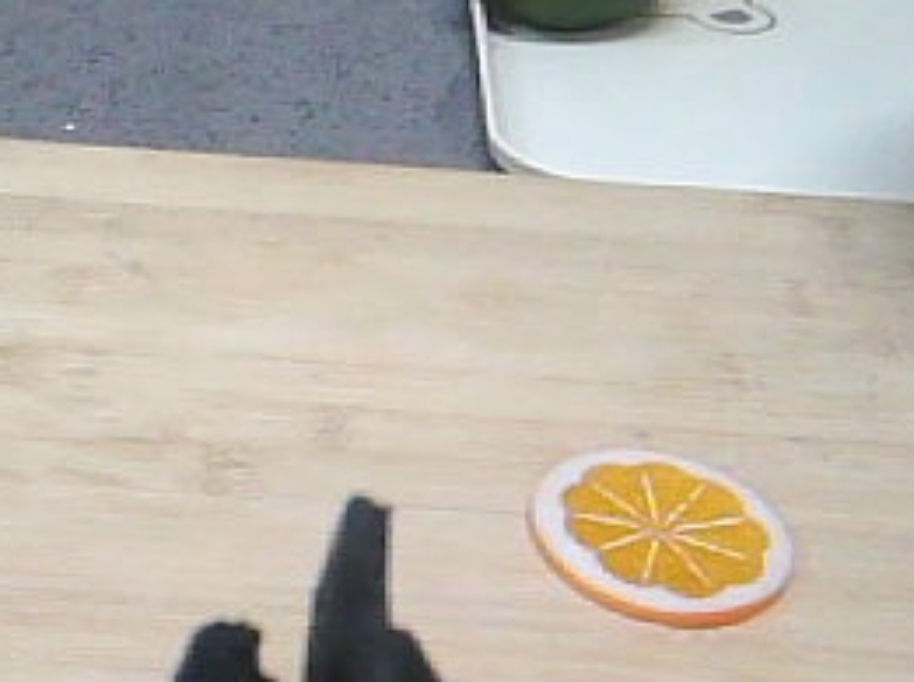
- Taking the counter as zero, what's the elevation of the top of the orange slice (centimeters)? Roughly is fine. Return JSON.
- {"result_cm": 2}
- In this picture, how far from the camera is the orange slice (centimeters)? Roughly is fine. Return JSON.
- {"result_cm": 38}
